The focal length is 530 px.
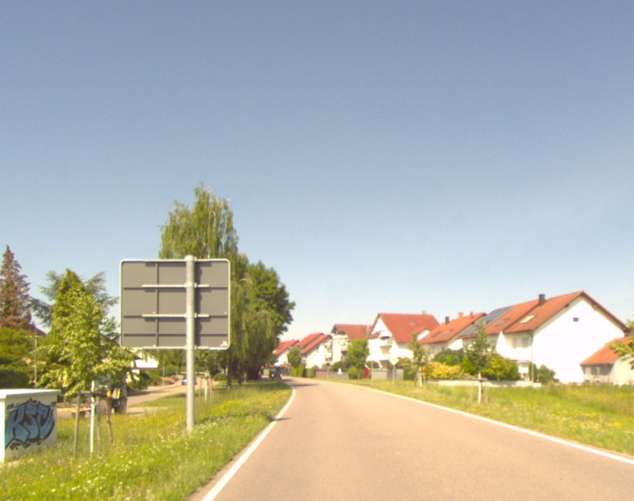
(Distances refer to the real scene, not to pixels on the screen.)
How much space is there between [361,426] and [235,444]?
212 inches

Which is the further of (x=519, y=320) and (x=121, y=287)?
(x=519, y=320)

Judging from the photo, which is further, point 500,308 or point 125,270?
point 500,308

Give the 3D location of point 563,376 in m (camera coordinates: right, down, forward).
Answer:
(27.35, 13.90, 57.32)

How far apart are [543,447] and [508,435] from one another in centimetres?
209

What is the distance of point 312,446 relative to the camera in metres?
11.1

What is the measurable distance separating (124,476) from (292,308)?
48501 millimetres

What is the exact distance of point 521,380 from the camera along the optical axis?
5283cm

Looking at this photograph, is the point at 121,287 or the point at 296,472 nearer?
the point at 296,472

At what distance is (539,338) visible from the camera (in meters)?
57.9

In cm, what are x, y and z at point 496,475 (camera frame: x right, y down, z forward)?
(274, 339, 756)

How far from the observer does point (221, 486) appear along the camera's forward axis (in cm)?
729

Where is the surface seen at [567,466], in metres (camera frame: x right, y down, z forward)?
(4.09, 3.47, 8.07)

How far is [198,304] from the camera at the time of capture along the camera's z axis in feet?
47.7

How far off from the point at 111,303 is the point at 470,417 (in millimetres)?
44146

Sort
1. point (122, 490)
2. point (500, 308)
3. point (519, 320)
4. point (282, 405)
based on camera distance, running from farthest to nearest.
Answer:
1. point (500, 308)
2. point (519, 320)
3. point (282, 405)
4. point (122, 490)

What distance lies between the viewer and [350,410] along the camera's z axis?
21120 millimetres

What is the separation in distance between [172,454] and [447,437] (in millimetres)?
6394

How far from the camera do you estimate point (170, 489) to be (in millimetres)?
7324

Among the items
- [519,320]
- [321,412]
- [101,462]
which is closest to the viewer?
[101,462]

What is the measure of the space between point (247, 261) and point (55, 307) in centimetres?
1774

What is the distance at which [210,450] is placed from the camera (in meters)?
9.37

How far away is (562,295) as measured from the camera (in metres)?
63.2
